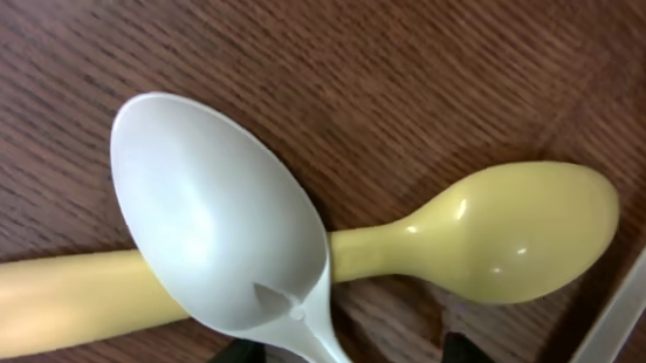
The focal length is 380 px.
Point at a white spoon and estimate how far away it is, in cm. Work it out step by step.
Pixel: (227, 228)
Edge pixels: (188, 310), (321, 221)
Size in pixels = √((321 − 188)² + (310 − 221)²) = 160 px
True size ≈ 3.4 cm
Depth = focal length × true size ÷ size in pixels = 380 × 3.4 ÷ 160 = 8.1 cm
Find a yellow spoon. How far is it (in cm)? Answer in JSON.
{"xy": [504, 238], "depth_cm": 8.5}
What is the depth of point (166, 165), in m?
0.076
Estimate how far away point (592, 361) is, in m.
0.106
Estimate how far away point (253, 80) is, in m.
0.083
